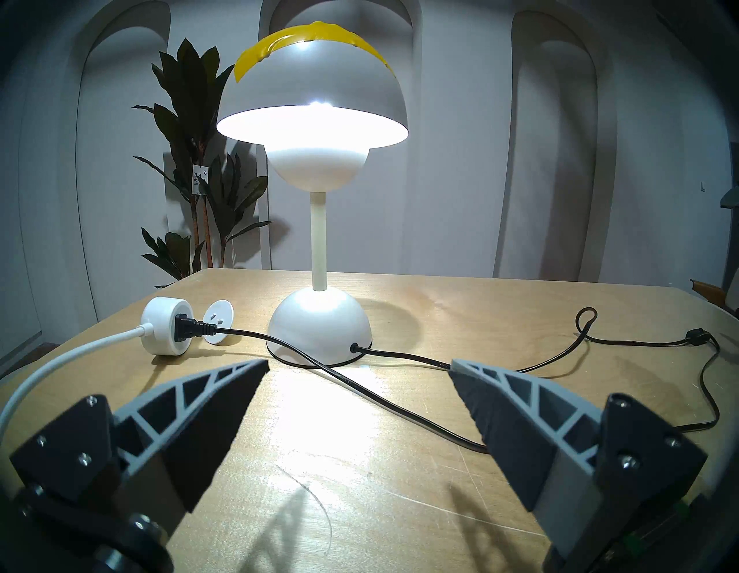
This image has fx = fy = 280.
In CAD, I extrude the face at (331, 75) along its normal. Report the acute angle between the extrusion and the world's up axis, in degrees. approx. 78°
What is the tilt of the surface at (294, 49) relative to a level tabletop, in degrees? approx. 64°
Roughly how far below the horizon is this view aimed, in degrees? approx. 18°
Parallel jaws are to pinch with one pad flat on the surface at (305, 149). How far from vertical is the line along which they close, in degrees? approx. 77°
